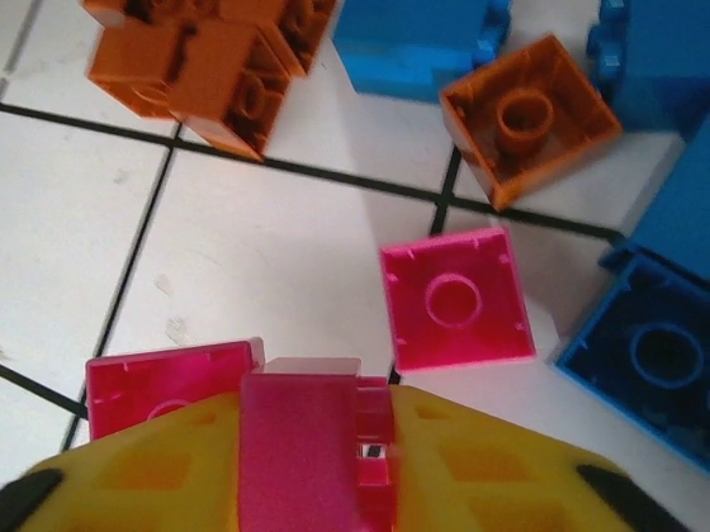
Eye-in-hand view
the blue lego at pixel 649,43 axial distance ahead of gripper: 2 inches
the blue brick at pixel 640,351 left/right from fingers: 3 inches to the right
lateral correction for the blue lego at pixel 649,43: right
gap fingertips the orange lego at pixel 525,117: 4 inches
